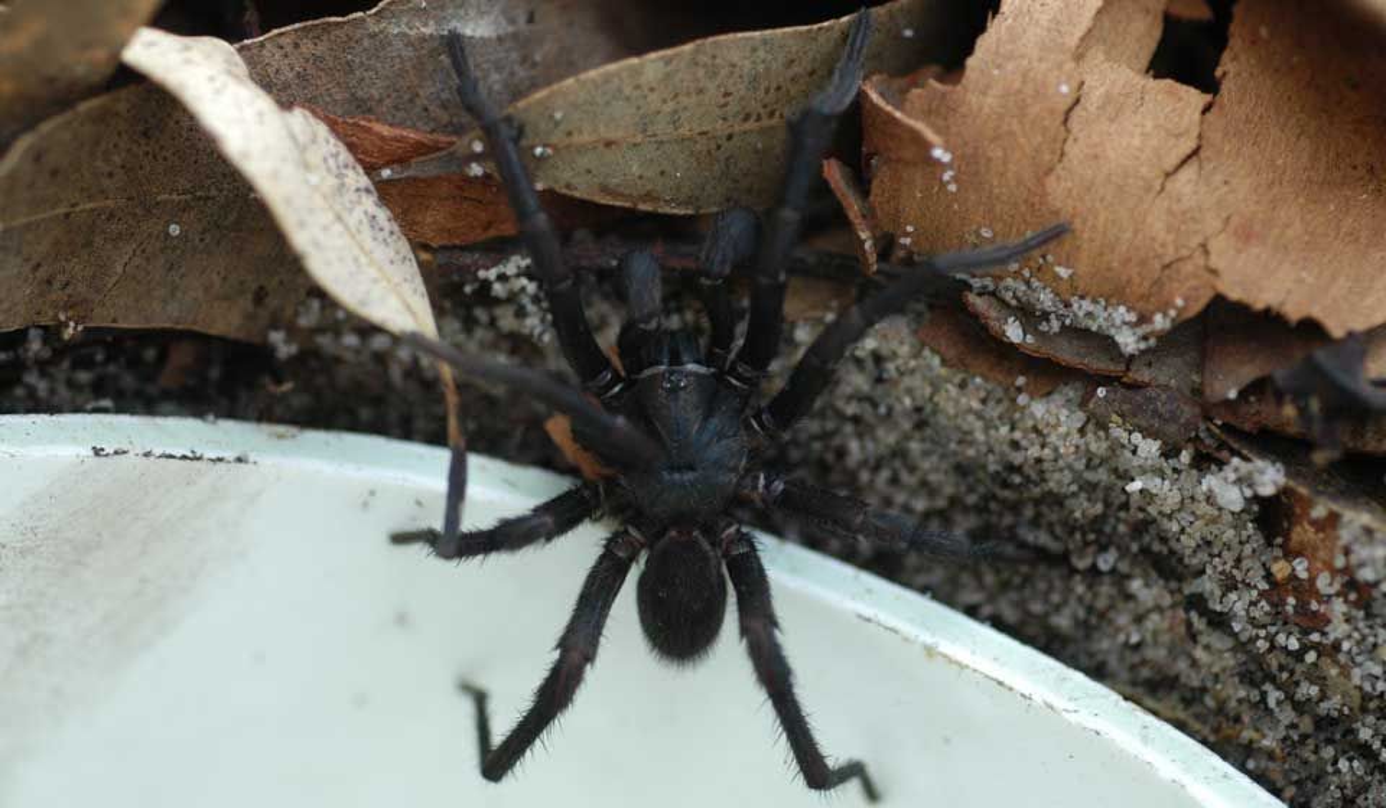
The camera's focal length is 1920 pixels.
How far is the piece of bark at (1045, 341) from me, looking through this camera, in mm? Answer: 143 mm
